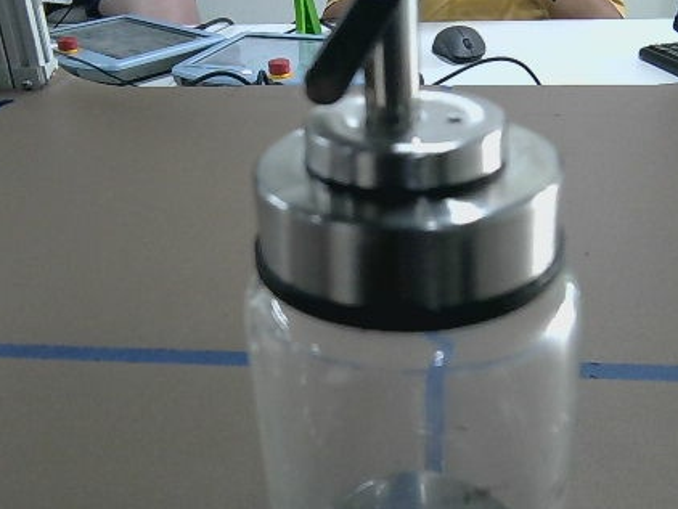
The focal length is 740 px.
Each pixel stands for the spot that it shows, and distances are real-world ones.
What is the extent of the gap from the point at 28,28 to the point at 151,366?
1.492ft

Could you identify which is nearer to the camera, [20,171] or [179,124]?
[20,171]

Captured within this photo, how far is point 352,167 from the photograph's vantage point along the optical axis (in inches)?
4.25

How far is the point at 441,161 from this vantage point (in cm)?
10.5

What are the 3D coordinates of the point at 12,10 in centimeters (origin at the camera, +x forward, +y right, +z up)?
(65.8, -29.1, 21.7)

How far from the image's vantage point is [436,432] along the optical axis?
115 millimetres

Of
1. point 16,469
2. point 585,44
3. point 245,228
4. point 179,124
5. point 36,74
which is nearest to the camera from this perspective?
point 16,469

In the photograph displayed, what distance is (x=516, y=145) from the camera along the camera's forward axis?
11.8cm

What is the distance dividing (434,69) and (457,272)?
3.289ft

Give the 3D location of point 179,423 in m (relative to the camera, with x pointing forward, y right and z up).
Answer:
(0.311, -0.065, -0.069)

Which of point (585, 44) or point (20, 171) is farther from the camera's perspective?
point (585, 44)

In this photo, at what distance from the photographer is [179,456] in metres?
0.294

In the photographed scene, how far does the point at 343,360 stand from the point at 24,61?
2.190 ft

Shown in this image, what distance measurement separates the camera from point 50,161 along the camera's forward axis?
0.557 meters

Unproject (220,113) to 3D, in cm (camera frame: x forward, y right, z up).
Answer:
(63.7, -10.2, 12.2)

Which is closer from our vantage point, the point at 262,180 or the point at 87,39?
the point at 262,180

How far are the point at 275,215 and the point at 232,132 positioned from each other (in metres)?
0.498

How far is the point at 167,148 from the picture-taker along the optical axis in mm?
569

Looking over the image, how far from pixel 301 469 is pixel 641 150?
0.477m

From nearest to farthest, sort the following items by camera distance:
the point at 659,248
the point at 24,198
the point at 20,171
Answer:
the point at 659,248 → the point at 24,198 → the point at 20,171

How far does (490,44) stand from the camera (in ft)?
3.829

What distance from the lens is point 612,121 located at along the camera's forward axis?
1.906ft

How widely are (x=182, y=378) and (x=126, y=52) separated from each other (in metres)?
0.876
